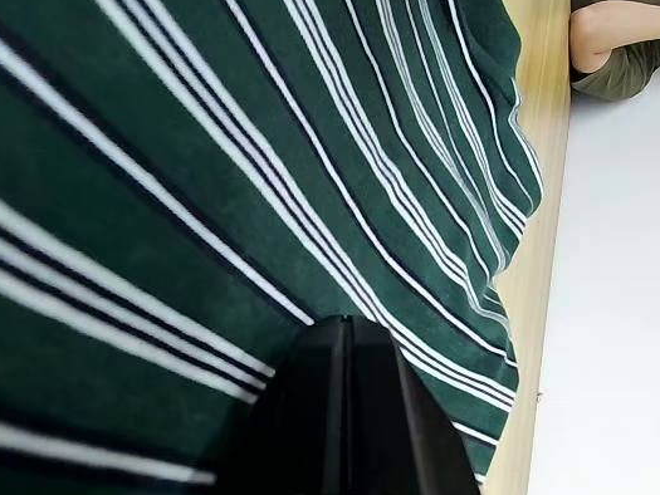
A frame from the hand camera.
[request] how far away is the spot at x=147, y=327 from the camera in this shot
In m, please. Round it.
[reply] Looks like 0.07 metres.
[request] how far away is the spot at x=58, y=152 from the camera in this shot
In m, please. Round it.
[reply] Looks like 0.06 metres.
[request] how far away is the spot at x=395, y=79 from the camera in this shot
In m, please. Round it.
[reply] Looks like 0.14 metres.
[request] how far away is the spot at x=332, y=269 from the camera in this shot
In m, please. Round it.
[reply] Looks like 0.11 metres.
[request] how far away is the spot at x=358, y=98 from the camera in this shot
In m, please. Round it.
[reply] Looks like 0.12 metres.
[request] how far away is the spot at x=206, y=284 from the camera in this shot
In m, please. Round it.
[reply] Looks like 0.08 metres.
